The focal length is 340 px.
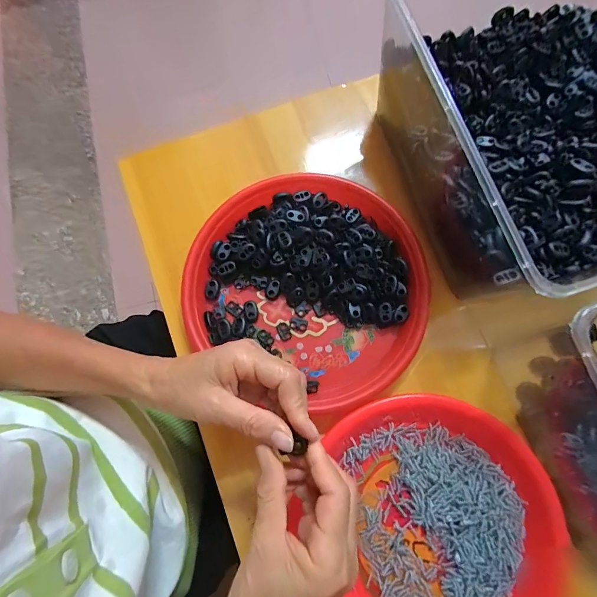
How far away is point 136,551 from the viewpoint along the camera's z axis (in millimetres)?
255

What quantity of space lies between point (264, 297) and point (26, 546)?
9.76 inches

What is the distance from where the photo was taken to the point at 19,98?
1038 mm

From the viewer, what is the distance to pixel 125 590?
0.239 metres

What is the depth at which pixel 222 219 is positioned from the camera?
356 mm

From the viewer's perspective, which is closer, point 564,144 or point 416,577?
point 416,577

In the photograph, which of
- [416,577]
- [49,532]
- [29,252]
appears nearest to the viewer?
[49,532]

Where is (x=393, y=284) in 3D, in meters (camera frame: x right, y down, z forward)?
(0.096, -0.014, 0.341)

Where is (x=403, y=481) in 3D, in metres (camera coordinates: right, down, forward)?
(0.097, 0.170, 0.315)

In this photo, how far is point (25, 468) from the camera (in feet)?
0.654

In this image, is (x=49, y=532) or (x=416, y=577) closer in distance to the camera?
(x=49, y=532)

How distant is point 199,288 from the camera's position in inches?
13.87

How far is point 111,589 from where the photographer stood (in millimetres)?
234

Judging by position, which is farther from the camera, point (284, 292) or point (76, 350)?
point (284, 292)

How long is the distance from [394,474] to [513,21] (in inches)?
18.78

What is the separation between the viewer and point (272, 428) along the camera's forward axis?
22.8 centimetres

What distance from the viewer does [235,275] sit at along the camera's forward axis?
0.353 metres

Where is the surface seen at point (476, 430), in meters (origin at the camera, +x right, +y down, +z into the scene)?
(0.165, 0.123, 0.315)

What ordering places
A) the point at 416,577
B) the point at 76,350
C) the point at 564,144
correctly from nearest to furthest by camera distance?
the point at 76,350 < the point at 416,577 < the point at 564,144

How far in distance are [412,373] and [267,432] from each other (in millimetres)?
180

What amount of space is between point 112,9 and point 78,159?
700mm

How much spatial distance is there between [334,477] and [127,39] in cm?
180.0

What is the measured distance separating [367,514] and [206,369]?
20.8 cm
